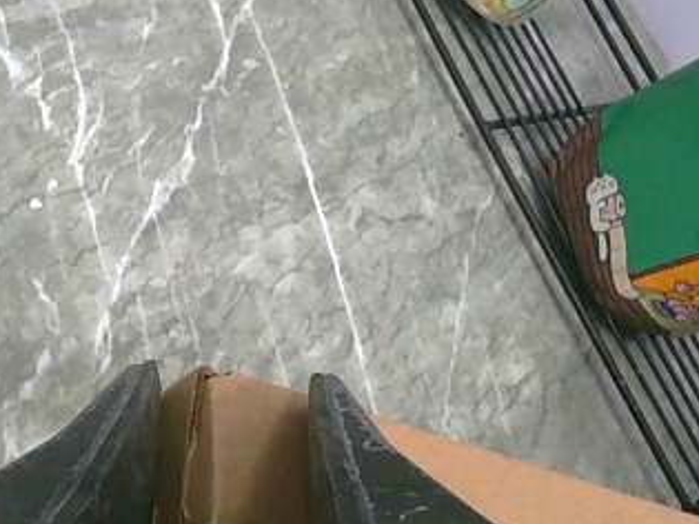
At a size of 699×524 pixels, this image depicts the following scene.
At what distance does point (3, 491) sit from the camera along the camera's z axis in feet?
0.288

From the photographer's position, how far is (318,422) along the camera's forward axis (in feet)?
0.407

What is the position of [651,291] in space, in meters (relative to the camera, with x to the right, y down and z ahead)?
(0.141, 0.014, 0.420)

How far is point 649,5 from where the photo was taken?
68.0 cm

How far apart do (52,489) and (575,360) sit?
0.376 meters

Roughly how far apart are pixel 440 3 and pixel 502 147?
8.4 centimetres

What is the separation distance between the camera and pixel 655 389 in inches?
18.25

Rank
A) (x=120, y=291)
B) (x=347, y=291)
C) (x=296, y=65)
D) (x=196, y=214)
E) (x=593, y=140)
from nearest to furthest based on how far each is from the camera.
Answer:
(x=120, y=291) → (x=196, y=214) → (x=347, y=291) → (x=296, y=65) → (x=593, y=140)

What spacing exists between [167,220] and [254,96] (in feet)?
0.272

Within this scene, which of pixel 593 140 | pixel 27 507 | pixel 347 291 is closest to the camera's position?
pixel 27 507

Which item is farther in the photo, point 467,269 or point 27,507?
point 467,269

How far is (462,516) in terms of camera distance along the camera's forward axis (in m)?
0.087

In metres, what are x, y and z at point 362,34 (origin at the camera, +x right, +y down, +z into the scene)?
(0.006, -0.114, 0.441)

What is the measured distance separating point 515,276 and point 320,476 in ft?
1.073

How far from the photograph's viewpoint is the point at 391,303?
0.372m

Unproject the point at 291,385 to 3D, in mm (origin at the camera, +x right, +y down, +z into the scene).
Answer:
(-22, 46, 320)

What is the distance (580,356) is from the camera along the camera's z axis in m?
0.441

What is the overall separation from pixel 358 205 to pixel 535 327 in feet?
0.365

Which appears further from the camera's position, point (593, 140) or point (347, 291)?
point (593, 140)

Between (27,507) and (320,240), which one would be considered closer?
(27,507)

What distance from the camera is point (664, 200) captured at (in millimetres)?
407

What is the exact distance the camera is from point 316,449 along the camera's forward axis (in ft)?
0.420

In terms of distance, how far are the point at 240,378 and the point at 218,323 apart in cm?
16.9
